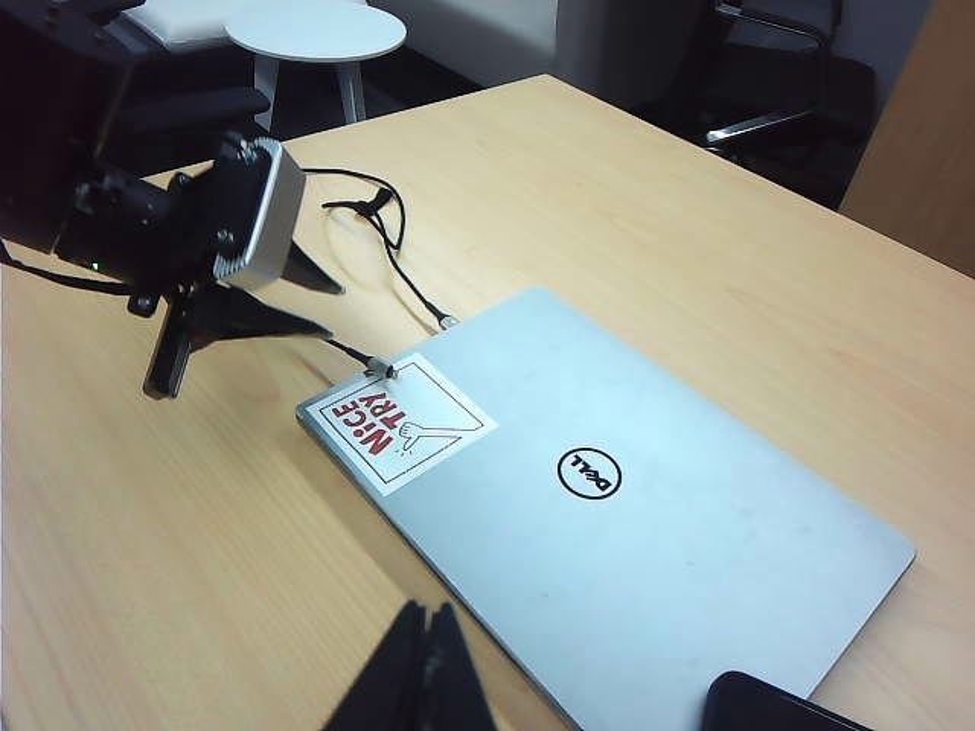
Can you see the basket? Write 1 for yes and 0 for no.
0
